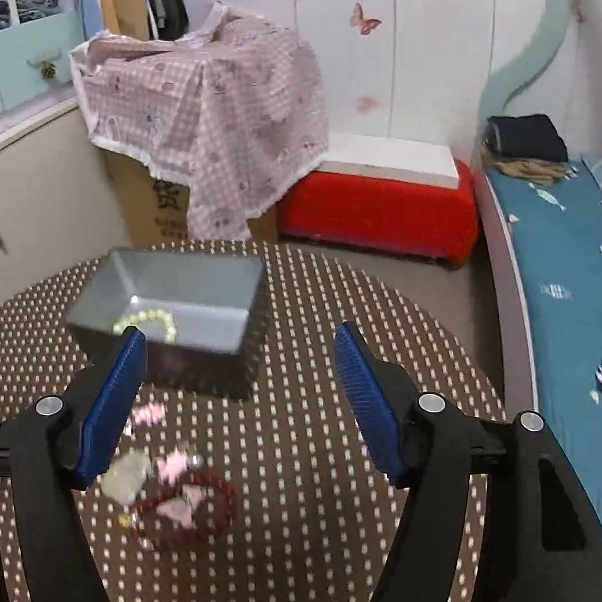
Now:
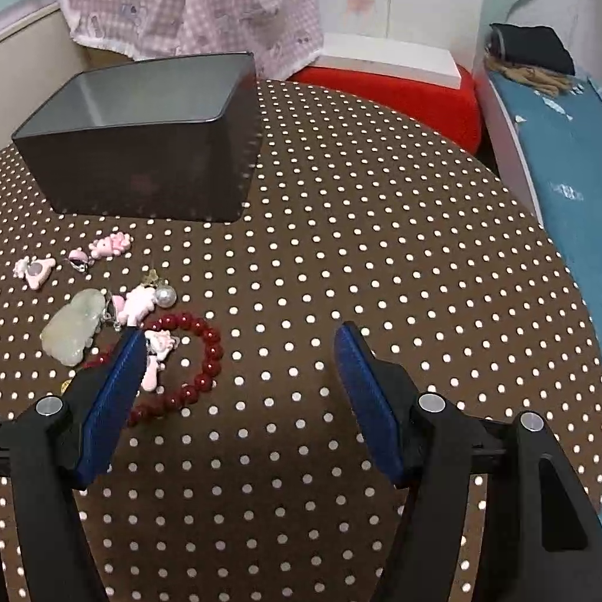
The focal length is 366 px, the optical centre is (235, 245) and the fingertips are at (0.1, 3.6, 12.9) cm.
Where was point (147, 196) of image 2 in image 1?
[177, 372]
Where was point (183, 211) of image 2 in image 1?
[206, 388]
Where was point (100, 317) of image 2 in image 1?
[147, 474]
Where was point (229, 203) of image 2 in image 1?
[241, 382]
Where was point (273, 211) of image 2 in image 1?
[276, 391]
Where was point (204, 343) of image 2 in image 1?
[224, 497]
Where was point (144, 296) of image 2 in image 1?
[179, 460]
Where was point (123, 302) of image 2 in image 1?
[164, 463]
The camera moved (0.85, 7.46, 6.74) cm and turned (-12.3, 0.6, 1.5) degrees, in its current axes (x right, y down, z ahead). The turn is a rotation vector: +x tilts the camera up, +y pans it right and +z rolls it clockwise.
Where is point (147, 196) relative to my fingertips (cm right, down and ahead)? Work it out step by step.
Same point in image 1: (177, 372)
Lens distortion: too large to triangulate
Estimated depth ≈ 21.1 cm
Right of the camera = (x - centre x) · depth / focal length = (147 - 235) · 21.1 / 366 = -5.1 cm
Down from the camera = (y - centre y) · depth / focal length = (196 - 245) · 21.1 / 366 = -2.8 cm
Offset = (right, down, depth) - fingertips = (-5.1, -2.8, 21.1) - (0.1, 3.6, 12.9) = (-5.2, -6.4, 8.2) cm
Between the fingers? no
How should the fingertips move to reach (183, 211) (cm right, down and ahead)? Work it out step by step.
Same point in image 1: (206, 388)
Lens distortion: too large to triangulate
Estimated depth ≈ 21.6 cm
Right of the camera = (x - centre x) · depth / focal length = (183 - 235) · 21.6 / 366 = -3.1 cm
Down from the camera = (y - centre y) · depth / focal length = (211 - 245) · 21.6 / 366 = -2.0 cm
Offset = (right, down, depth) - fingertips = (-3.1, -2.0, 21.6) - (0.1, 3.6, 12.9) = (-3.2, -5.6, 8.7) cm
Between the fingers? no
